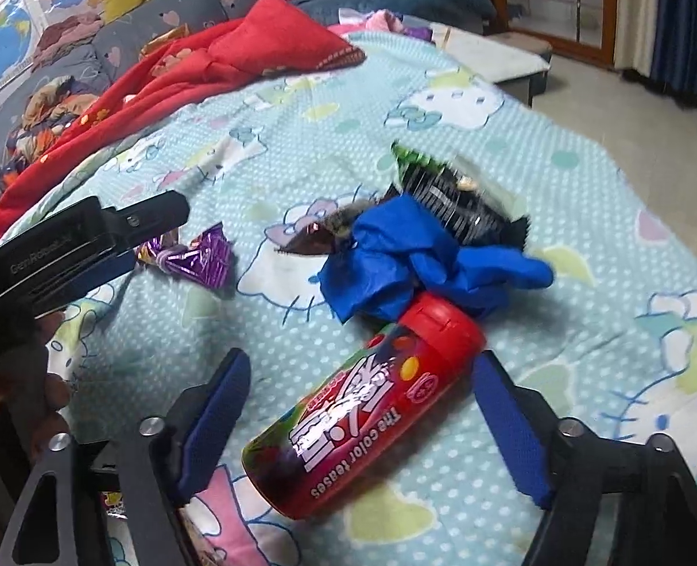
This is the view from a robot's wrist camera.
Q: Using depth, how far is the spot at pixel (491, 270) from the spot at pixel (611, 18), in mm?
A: About 2209 millimetres.
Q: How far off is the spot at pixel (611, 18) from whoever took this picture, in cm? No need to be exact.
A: I'd say 108 centimetres.
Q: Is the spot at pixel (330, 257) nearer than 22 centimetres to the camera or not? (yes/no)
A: Yes.
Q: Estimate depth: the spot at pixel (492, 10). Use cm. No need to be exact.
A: Somewhere near 155 centimetres.
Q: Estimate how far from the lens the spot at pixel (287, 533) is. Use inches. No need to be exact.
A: Somewhere near 4 inches.
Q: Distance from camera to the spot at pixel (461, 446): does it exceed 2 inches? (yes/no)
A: Yes.
